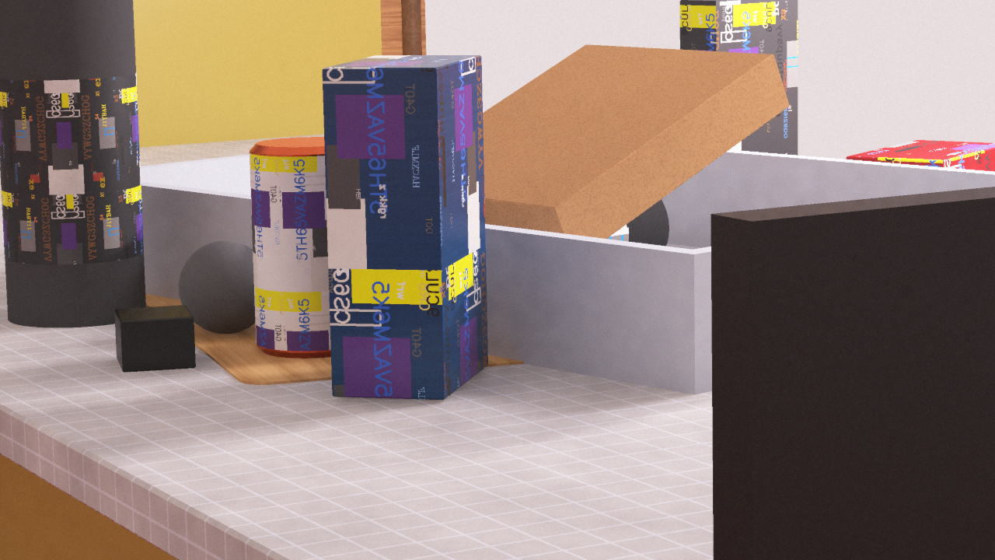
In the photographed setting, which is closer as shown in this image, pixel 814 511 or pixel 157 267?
pixel 814 511

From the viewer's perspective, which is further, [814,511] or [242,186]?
[242,186]

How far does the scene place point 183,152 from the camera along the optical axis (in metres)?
2.625

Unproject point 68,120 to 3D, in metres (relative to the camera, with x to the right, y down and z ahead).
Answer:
(-0.266, -0.099, 1.552)

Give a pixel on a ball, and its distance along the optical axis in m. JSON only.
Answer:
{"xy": [219, 287], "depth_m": 1.499}

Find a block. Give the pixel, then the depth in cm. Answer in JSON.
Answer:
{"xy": [155, 338], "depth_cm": 142.2}

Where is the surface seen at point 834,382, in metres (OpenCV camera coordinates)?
(0.095, 0.029, 0.704)

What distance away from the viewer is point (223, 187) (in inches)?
72.17

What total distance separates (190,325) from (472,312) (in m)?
0.169

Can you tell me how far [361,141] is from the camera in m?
1.307

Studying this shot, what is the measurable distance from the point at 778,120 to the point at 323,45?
3.243 ft

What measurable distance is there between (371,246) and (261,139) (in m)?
1.445

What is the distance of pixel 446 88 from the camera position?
4.301 ft

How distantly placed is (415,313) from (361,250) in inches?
1.72

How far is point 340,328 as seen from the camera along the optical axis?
132.5 cm

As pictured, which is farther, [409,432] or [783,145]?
[783,145]

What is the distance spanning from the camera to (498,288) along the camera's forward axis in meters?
1.430

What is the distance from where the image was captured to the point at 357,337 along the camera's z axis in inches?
52.13

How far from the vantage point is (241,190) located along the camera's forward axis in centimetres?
184.5
